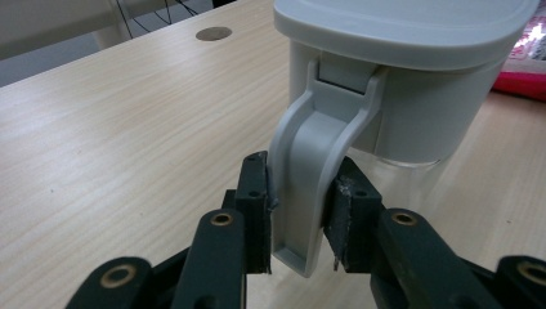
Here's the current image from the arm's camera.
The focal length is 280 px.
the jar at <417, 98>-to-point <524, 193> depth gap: 100 mm.
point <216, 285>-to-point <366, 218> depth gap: 23 mm.
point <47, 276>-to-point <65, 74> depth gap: 167 mm.
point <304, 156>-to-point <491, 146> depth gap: 122 mm.
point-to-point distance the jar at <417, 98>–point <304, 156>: 33 mm.
